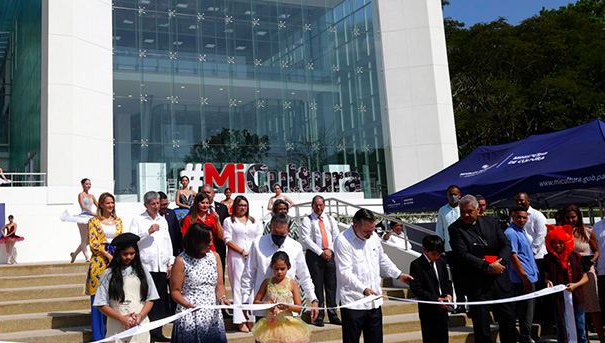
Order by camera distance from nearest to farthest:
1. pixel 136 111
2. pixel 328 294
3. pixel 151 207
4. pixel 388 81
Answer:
1. pixel 151 207
2. pixel 328 294
3. pixel 136 111
4. pixel 388 81

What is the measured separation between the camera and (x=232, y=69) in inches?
890

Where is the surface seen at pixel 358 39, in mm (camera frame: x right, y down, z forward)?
(2273, -5476, 25405)

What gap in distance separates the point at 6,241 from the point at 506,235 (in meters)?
11.7

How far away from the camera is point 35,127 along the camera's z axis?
1940 centimetres

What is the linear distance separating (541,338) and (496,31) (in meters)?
29.2

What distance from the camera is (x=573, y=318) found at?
7.73 m

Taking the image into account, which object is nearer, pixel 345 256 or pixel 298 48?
pixel 345 256

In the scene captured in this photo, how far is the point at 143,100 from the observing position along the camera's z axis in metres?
20.7

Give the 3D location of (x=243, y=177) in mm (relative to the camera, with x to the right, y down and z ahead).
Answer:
(-2168, 218, 21800)

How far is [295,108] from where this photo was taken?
23685 millimetres

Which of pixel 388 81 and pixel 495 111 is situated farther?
pixel 495 111

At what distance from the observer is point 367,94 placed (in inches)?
993

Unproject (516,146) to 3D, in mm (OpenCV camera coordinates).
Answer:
(4439, -520, 13182)

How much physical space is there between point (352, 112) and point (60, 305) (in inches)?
696

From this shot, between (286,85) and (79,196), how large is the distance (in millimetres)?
12309

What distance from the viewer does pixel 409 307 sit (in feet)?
35.3

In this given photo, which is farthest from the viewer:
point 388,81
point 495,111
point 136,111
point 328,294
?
point 495,111

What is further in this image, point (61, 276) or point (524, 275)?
point (61, 276)

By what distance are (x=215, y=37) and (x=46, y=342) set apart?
16.7m

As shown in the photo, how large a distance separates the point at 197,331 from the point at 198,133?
16610 millimetres

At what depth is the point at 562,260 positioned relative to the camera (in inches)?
305

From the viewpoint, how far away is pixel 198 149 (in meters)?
21.4
